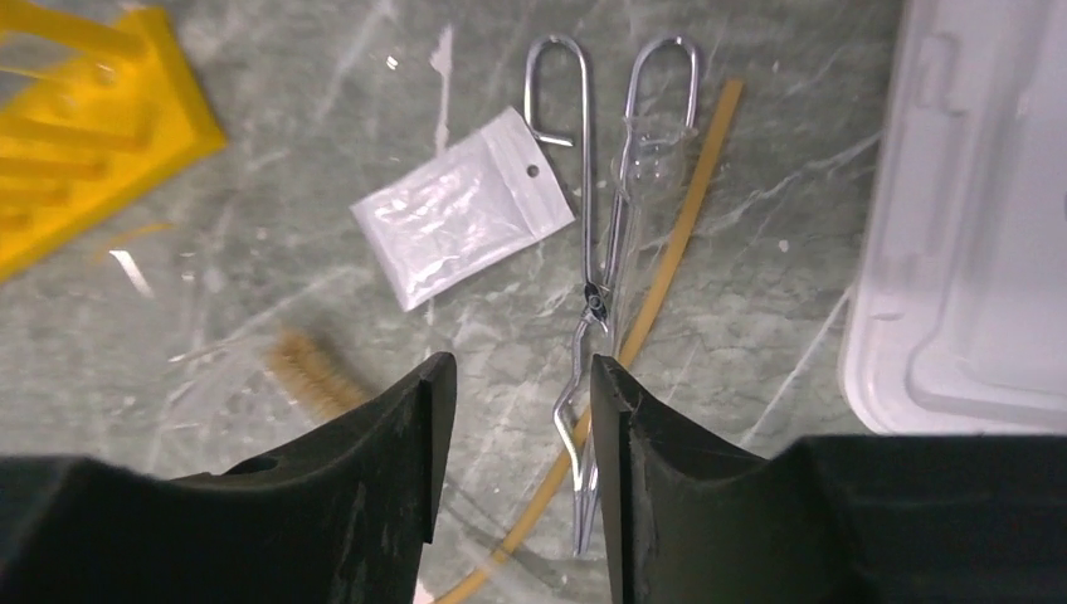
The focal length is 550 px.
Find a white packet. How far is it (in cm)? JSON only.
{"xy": [476, 206], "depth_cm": 26.0}
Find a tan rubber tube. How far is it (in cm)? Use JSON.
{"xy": [680, 242], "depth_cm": 24.3}
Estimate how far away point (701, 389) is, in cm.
25.4
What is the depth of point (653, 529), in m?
0.075
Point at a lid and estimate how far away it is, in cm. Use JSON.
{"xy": [954, 351], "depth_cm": 21.5}
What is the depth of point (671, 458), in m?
0.075
